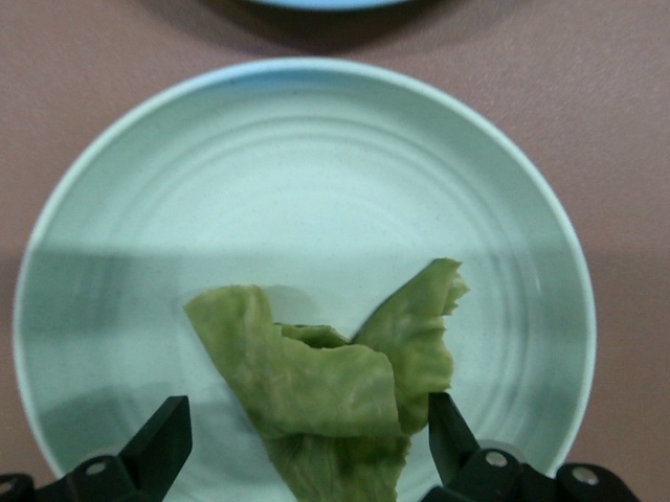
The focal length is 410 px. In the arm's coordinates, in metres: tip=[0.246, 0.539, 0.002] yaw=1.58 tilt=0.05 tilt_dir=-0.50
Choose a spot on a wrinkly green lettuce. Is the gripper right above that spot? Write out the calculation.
Wrinkly green lettuce: pixel (336, 405)
Going straight down, the gripper lands at: (310, 399)
Offset right in the picture ≈ 0.012 m
Offset up in the picture ≈ 0.017 m
Picture right, in the arm's axes = (cos(yaw), sin(yaw)) = (cos(1.58), sin(1.58)) = (-0.009, 1.000)
Picture up, in the arm's axes = (-sin(yaw), cos(yaw)) = (-1.000, -0.009)
Move = offset right × picture right + offset up × picture up = 0.012 × (-0.009, 1.000) + 0.017 × (-1.000, -0.009) = (-0.017, 0.012) m
Target = tip + move = (0.246, 0.539) + (-0.017, 0.012) = (0.229, 0.551) m
Length of the move = √((-0.017)² + 0.012²) = 0.021 m
Lined up (within 0.02 m)? 0.021 ≥ 0.02, so no
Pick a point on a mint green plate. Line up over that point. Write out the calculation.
Mint green plate: pixel (312, 180)
Going straight down, the gripper lands at: (310, 399)
Offset right in the picture ≈ 0.004 m
Offset up in the picture ≈ 0.087 m
Picture right, in the arm's axes = (cos(yaw), sin(yaw)) = (cos(1.58), sin(1.58)) = (-0.009, 1.000)
Picture up, in the arm's axes = (-sin(yaw), cos(yaw)) = (-1.000, -0.009)
Move = offset right × picture right + offset up × picture up = 0.004 × (-0.009, 1.000) + 0.087 × (-1.000, -0.009) = (-0.087, 0.003) m
Target = tip + move = (0.246, 0.539) + (-0.087, 0.003) = (0.159, 0.542) m
Length of the move = √((-0.087)² + 0.003²) = 0.087 m
Lined up before moving (within 0.02 m)? 0.087 ≥ 0.02, so no
